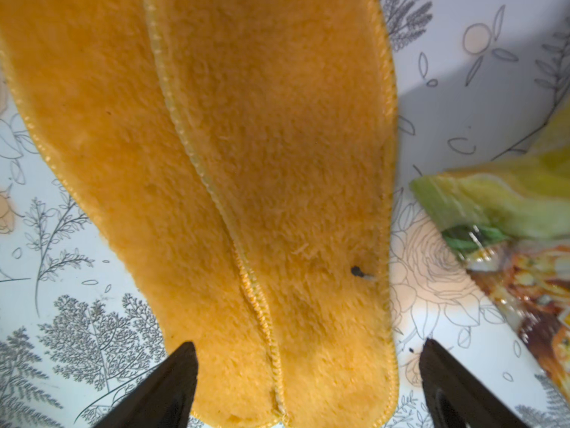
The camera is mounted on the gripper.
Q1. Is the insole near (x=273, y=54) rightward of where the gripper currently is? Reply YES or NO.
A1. NO

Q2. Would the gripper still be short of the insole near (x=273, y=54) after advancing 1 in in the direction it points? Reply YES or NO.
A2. YES

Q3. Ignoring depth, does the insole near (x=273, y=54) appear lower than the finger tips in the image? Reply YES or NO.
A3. NO

